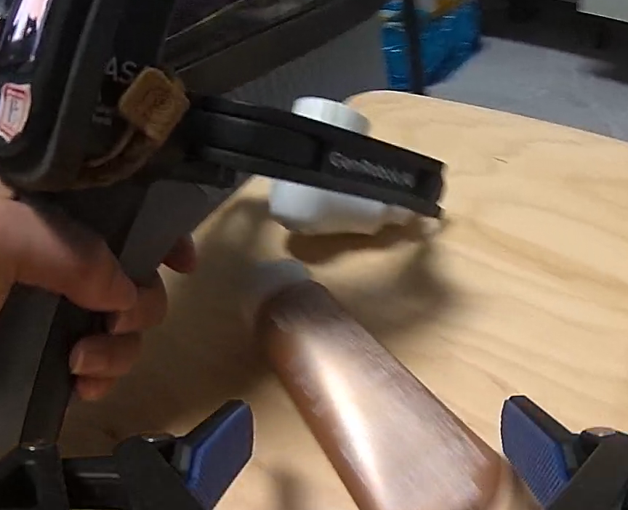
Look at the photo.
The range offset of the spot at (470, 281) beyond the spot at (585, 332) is 3 centimetres.
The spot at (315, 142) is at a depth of 15 centimetres.
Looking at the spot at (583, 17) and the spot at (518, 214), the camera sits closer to the spot at (518, 214).
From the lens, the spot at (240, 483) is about 18 centimetres away.
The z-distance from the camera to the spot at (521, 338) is 20 centimetres.
